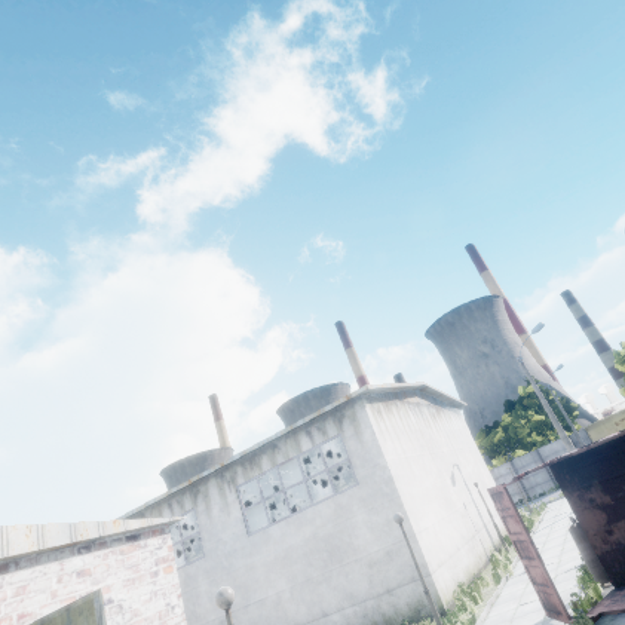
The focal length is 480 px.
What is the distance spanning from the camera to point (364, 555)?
59.2 feet

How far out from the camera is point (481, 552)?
2203 centimetres

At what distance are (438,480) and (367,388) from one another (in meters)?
6.88

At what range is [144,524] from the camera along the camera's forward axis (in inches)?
387

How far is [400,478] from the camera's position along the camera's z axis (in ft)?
60.9

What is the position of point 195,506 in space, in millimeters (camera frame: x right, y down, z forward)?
(-5054, 8641, 22528)

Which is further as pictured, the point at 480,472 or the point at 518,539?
the point at 480,472

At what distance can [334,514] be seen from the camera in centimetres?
1897

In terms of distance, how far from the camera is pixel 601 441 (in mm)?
9697

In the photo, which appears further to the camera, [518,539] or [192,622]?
[192,622]

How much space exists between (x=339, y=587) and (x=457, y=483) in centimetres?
898

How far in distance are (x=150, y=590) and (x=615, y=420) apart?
53.1 metres

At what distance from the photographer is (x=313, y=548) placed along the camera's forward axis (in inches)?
753

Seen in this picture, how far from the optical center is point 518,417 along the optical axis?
165 ft

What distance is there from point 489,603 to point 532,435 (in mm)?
36565

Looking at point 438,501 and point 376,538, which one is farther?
point 438,501

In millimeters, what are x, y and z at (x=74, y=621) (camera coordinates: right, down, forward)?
(-2730, 3604, 6126)

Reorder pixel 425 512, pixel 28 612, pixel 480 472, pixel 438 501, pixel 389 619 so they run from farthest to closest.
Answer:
1. pixel 480 472
2. pixel 438 501
3. pixel 425 512
4. pixel 389 619
5. pixel 28 612

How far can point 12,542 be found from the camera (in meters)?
7.89

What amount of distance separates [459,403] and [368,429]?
15090mm

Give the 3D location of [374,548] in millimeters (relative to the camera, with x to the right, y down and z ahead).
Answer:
(2441, 8610, 17884)

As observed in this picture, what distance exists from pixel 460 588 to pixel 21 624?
15.3m

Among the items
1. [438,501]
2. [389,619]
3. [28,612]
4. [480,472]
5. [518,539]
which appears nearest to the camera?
[28,612]
